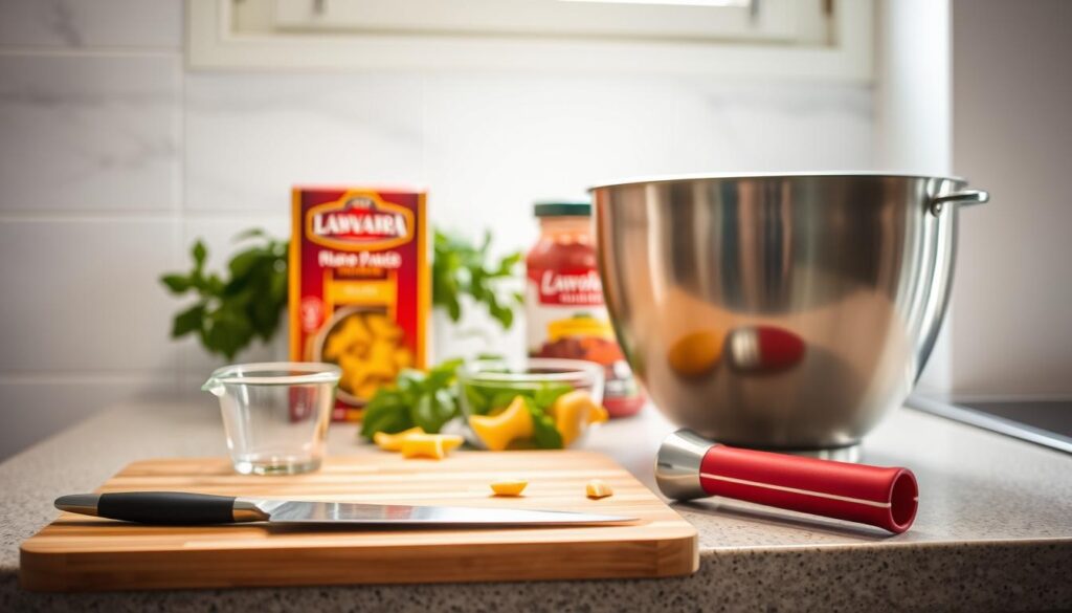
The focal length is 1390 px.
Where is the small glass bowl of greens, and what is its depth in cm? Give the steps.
Position in the image: (530, 401)
Endpoints: (461, 404), (601, 399)
Size in the image = sqrt((601 - 461)^2 + (404 - 399)^2) = 140 px
Physical size ≈ 9.6 cm
Depth = focal length * physical size / size in the image = 1390 * 9.6 / 140 = 95.3 cm
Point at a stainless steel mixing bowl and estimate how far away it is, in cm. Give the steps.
Position in the image: (778, 297)
Endpoints: (608, 303), (948, 290)
Size in the image = sqrt((948 - 608)^2 + (303 - 290)^2) = 340 px
Physical size ≈ 20.3 cm
Depth = focal length * physical size / size in the image = 1390 * 20.3 / 340 = 83.0 cm
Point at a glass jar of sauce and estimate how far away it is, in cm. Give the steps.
Position in the image: (575, 303)
Endpoints: (540, 202), (613, 417)
Size in the image = sqrt((613 - 540)^2 + (417 - 202)^2) = 227 px
Physical size ≈ 17.7 cm
Depth = focal length * physical size / size in the image = 1390 * 17.7 / 227 = 108.4 cm
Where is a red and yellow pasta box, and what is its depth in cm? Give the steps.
Position in the image: (360, 286)
Endpoints: (356, 189), (358, 417)
Size in the image = sqrt((358 - 356)^2 + (417 - 189)^2) = 228 px
Physical size ≈ 17.3 cm
Depth = focal length * physical size / size in the image = 1390 * 17.3 / 228 = 105.5 cm
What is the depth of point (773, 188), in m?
0.812
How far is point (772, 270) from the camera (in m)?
0.817
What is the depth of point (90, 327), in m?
1.225
